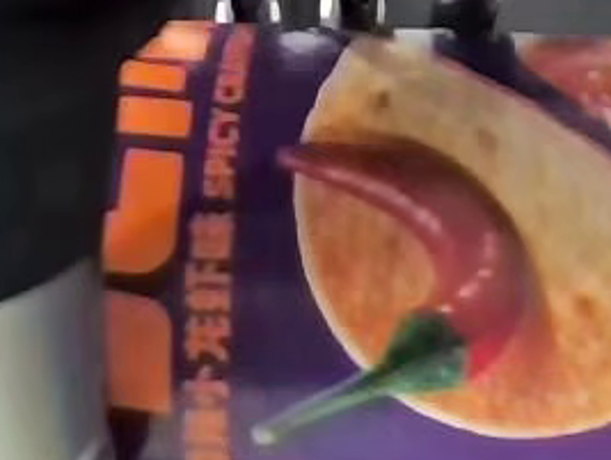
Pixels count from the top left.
Q: Is the spot at 106,186 nearer to the point the photo was taken from than the spot at 259,403?
A: yep
Q: How far apart, point to point, are the spot at 106,186 and the spot at 115,257? I need it in millimetres.
A: 28 mm
Q: Tell me the distance from the viewpoint to the spot at 115,257. I need it in millimetres.
A: 89 mm
Q: How far does the camera sit from the spot at 458,239? I need it in millimetres.
A: 93 mm
Q: The spot at 259,403 from the spot at 433,323, distance? I need it in millimetres.
A: 24 mm
Q: Is the spot at 255,410 less than 62 mm from the camera?
A: nope
Q: Camera-to-spot at 433,323 range? I need it in millimetres.
A: 91 mm
Q: Between the spot at 255,410 and the spot at 458,239, what's the distance? I need it in millimetres.
A: 34 mm
